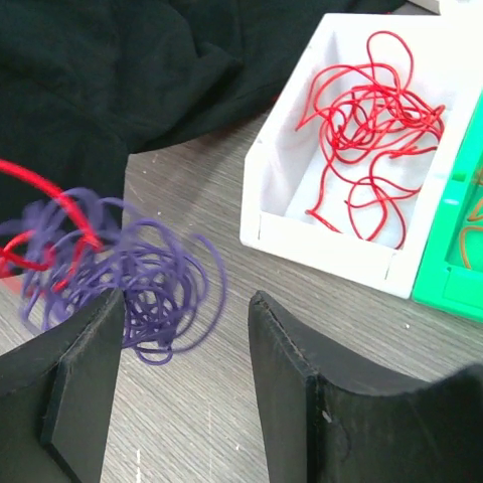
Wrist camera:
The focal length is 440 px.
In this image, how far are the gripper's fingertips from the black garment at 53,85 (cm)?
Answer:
17.8 cm
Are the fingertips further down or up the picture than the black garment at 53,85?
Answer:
down
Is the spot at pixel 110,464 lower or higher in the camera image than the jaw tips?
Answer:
lower
